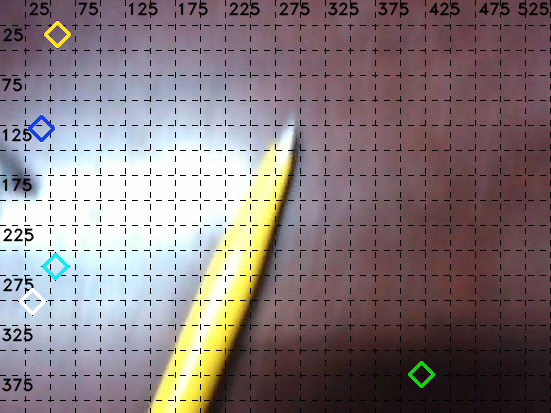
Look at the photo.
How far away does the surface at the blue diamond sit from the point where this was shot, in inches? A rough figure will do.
about 5 in
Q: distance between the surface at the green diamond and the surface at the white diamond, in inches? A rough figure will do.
about 3 in
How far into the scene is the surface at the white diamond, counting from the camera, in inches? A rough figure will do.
about 4 in
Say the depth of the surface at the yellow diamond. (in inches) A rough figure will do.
about 5 in
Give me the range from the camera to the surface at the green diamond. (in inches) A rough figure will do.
about 4 in
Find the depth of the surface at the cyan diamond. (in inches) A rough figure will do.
about 4 in
